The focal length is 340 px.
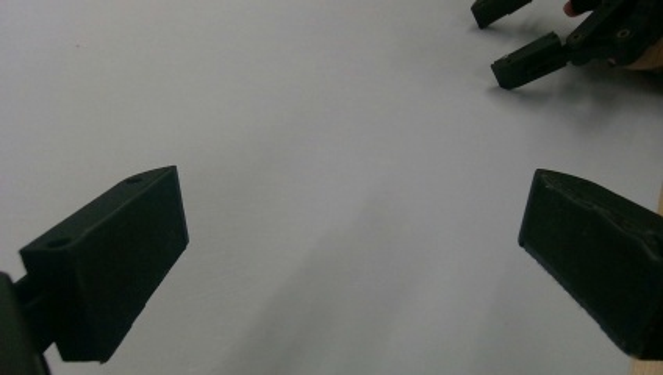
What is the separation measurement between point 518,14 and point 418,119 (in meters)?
0.183

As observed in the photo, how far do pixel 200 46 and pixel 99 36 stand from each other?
79 mm

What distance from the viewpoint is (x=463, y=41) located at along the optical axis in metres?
0.275

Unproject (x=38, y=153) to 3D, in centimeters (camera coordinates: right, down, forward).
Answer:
(-16.6, -1.9, 19.0)

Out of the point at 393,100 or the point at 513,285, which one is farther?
the point at 393,100

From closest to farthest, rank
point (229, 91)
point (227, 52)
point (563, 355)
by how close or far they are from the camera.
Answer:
point (563, 355), point (229, 91), point (227, 52)

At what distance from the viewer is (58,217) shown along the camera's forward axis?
6.63 inches

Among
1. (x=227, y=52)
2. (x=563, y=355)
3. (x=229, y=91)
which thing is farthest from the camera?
(x=227, y=52)

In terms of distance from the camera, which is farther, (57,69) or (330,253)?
(57,69)

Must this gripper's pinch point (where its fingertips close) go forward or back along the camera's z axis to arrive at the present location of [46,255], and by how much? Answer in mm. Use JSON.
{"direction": "back", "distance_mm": 56}

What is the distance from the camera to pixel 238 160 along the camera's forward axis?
0.195 m

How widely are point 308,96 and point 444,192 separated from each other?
10.8 cm

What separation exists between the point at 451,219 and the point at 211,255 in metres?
0.124

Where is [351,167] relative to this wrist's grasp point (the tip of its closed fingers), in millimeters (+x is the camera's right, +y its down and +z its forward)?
(1, -13, 84)

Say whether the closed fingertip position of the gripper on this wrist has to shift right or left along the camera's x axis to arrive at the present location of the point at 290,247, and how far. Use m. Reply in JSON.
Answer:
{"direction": "left", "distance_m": 0.030}

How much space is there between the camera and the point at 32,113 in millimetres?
208

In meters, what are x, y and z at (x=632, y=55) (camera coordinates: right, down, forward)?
(0.176, -0.077, 0.197)

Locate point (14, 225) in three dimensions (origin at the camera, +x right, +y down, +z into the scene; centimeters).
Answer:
(-15.5, 1.9, 16.5)

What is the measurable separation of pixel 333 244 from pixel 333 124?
0.081 meters

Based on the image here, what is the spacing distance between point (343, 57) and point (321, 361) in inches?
8.02

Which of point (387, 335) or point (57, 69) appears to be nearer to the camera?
point (387, 335)

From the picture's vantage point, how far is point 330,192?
18.6 cm

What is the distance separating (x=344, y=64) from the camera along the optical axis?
247mm

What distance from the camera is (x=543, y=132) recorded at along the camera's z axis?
224 mm

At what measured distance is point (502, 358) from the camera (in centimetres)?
14.4

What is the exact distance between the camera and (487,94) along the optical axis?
241 mm

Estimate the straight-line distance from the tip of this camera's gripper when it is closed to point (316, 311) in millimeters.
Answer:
69
